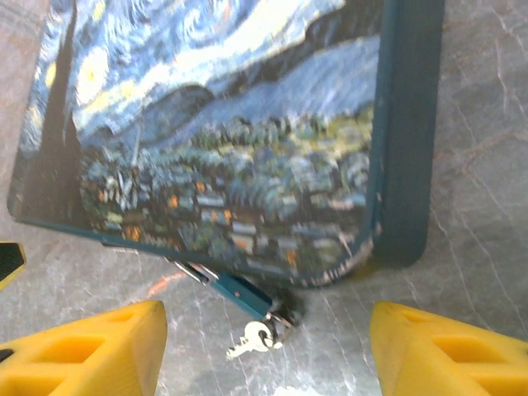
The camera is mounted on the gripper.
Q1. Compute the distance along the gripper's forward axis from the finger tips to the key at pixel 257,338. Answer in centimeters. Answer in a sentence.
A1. The forward distance from the fingertips along the gripper's axis to the key at pixel 257,338 is 3 centimeters.

